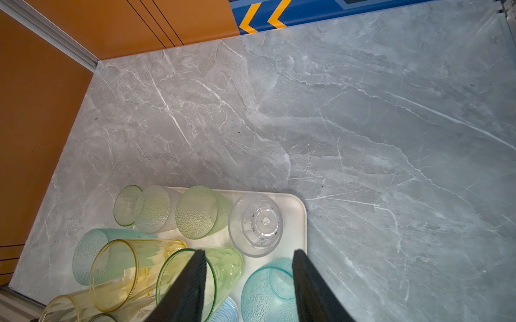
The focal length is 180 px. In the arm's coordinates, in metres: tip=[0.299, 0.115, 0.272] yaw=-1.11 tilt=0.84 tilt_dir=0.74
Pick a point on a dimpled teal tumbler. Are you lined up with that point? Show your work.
Dimpled teal tumbler: pixel (267, 301)
Going straight down, the gripper lands at: (291, 233)
Gap right in the picture ~ -0.024 m
Gap up in the picture ~ -0.065 m
Picture right, in the arm's axes = (cos(yaw), sin(yaw)) = (cos(-1.11), sin(-1.11)) = (0.445, -0.896)
Picture up, in the arm's axes = (-sin(yaw), cos(yaw)) = (0.896, 0.445)
Move = gap right * picture right + gap up * picture up = -0.024 * (0.445, -0.896) + (-0.065) * (0.896, 0.445) = (-0.069, -0.007) m
Goal = tip + move = (0.299, 0.115) + (-0.069, -0.007) = (0.230, 0.108) m
Distance to move = sqrt((-0.069)**2 + (-0.007)**2) = 0.069 m
Lined up (within 0.02 m)? 0.069 >= 0.02, so no
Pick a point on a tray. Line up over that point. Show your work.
Tray: pixel (293, 242)
Going straight down, the gripper lands at: (291, 233)
Gap right in the picture ~ 0.001 m
Gap up in the picture ~ -0.014 m
Picture right, in the arm's axes = (cos(yaw), sin(yaw)) = (cos(-1.11), sin(-1.11)) = (0.445, -0.896)
Picture up, in the arm's axes = (-sin(yaw), cos(yaw)) = (0.896, 0.445)
Move = gap right * picture right + gap up * picture up = 0.001 * (0.445, -0.896) + (-0.014) * (0.896, 0.445) = (-0.012, -0.007) m
Goal = tip + move = (0.299, 0.115) + (-0.012, -0.007) = (0.287, 0.108) m
Distance to move = sqrt((-0.012)**2 + (-0.007)**2) = 0.014 m
Lined up to begin with (within 0.02 m)? 0.014 < 0.02, so yes
